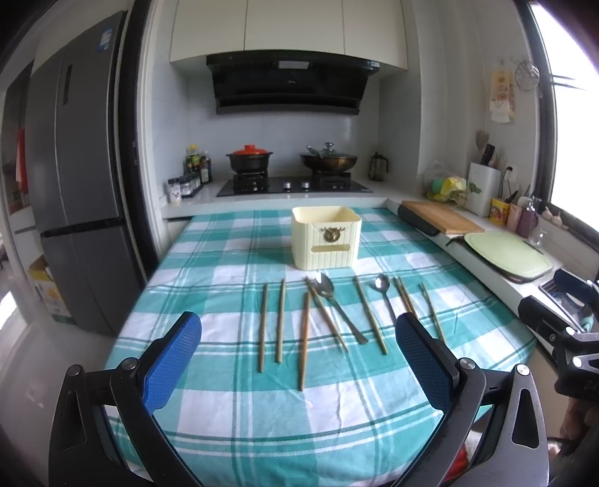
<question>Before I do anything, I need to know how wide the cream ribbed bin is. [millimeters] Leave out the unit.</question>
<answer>165</answer>
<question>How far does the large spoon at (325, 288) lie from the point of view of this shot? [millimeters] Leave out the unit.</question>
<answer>489</answer>
